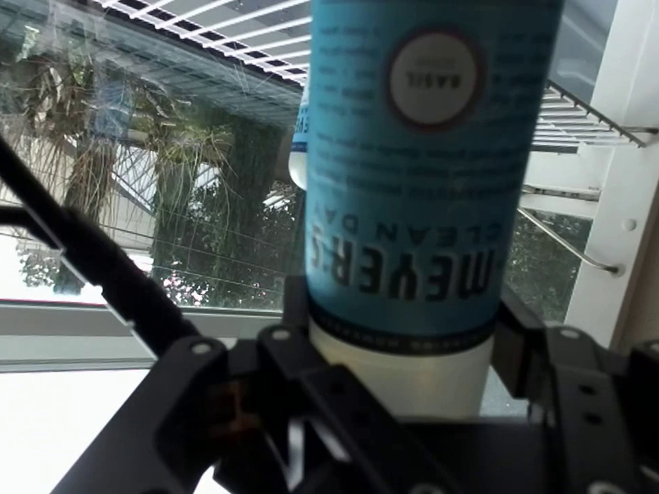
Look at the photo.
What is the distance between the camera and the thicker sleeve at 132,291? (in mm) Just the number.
139
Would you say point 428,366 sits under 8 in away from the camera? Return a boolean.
true
